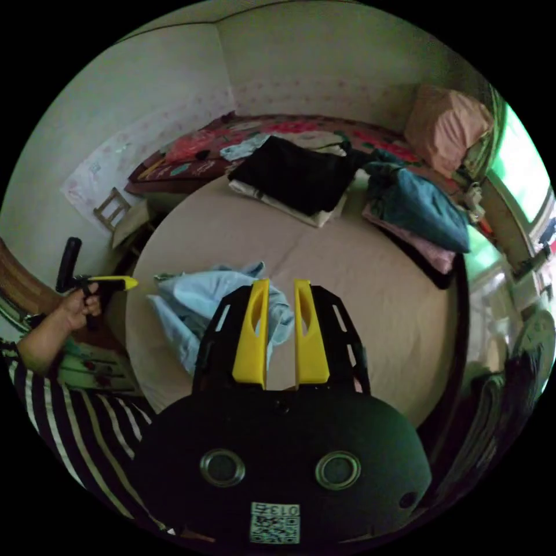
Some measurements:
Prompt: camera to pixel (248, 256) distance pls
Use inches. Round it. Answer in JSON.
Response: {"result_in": 15}

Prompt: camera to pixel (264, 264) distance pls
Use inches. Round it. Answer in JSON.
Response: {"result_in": 14}

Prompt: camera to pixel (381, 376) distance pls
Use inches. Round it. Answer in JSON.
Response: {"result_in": 9}

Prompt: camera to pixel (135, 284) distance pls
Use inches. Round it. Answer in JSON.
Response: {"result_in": 15}

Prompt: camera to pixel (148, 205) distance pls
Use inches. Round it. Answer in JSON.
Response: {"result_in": 43}

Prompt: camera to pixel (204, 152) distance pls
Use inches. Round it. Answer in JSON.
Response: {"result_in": 34}

